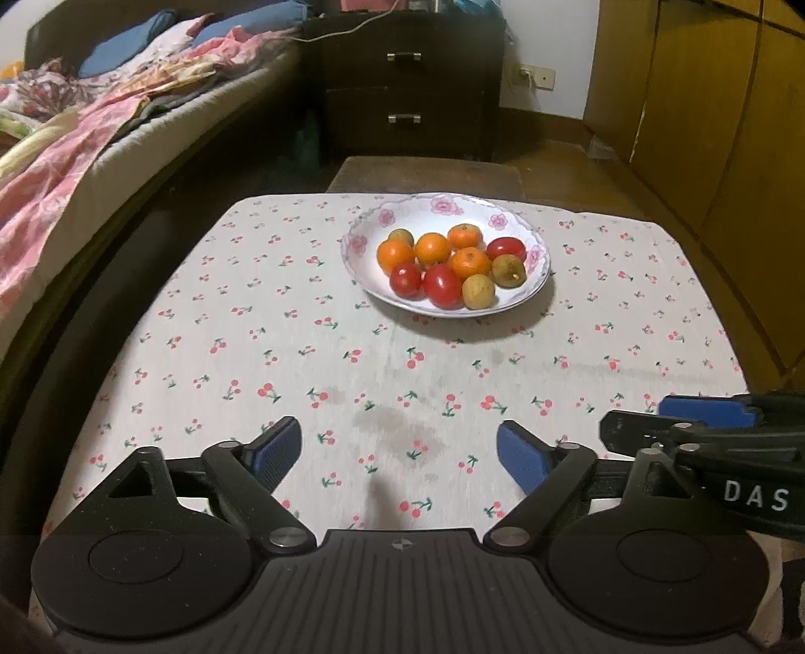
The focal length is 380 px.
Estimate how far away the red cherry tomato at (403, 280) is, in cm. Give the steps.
True size ≈ 2.6 cm
Edges: (389, 283), (421, 277)
Apparent size = sqrt((421 - 389)^2 + (283 - 277)^2) = 33 px
Distance = focal length * true size / apparent size = 380 * 2.6 / 33 = 29.9 cm
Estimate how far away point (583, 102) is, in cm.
119.7
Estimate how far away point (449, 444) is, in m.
0.241
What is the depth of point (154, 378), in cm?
26.6
